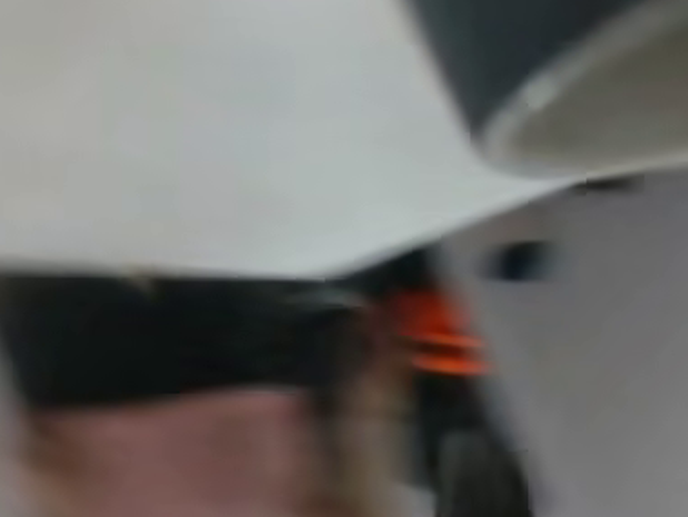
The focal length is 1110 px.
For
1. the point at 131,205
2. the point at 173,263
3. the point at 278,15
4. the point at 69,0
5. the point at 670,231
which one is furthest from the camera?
the point at 670,231

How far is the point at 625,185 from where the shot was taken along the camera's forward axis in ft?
5.287

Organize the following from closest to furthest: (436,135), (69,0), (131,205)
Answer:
(69,0)
(131,205)
(436,135)

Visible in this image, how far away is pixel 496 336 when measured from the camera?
1.693 meters

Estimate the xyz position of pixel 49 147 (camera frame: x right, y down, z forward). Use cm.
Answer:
(-9.2, -3.5, 34.8)

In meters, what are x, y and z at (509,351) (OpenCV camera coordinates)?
(0.249, 0.140, 1.685)

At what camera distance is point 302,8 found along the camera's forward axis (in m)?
0.304

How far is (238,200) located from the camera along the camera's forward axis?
19.15 inches

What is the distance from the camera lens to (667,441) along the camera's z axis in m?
1.590

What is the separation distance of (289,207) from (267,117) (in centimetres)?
14.5

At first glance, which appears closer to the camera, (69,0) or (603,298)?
(69,0)

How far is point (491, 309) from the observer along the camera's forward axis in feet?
5.569

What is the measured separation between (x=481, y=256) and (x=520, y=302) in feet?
0.313

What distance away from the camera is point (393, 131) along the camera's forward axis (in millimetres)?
458

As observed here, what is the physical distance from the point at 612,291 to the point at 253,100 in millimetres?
1338

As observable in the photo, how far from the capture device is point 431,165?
539 mm

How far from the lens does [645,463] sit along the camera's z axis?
160.1 centimetres

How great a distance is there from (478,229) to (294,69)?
4.558ft

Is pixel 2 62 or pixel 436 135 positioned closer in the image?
pixel 2 62

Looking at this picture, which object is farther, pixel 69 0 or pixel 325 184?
pixel 325 184

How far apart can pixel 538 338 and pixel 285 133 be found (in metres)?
1.305

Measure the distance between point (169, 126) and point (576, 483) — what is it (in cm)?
138.4

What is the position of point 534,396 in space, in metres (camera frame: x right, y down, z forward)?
(0.283, 0.206, 1.667)
